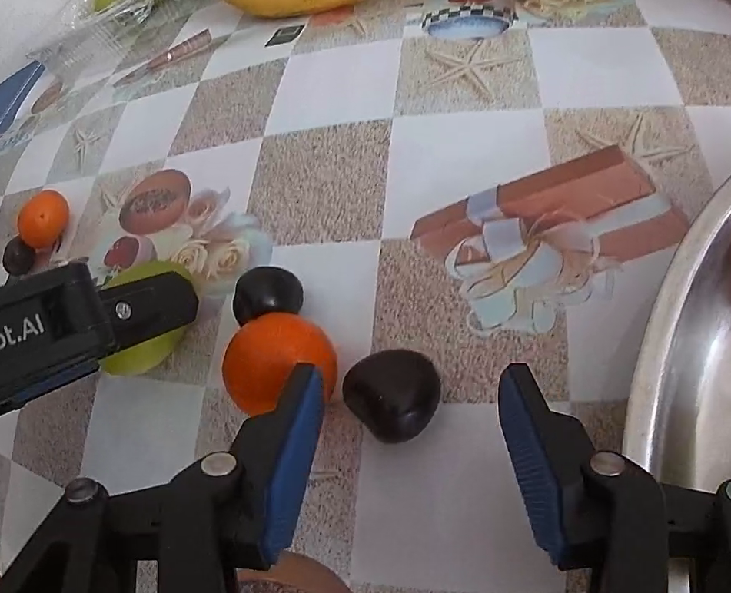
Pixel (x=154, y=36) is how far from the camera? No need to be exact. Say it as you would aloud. three hundred forty-two millimetres
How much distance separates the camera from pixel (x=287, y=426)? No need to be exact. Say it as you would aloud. ninety-three millimetres
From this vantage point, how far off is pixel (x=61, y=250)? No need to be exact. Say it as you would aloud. two hundred forty-nine millimetres
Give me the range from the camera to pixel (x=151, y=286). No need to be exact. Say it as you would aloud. one hundred forty-three millimetres
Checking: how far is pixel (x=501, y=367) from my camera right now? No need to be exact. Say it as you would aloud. one hundred forty-seven millimetres
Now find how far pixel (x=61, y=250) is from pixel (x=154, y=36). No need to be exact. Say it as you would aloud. two hundred twenty-one millimetres
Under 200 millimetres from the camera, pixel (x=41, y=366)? yes
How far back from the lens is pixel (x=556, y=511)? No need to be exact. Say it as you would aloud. sixty-seven millimetres
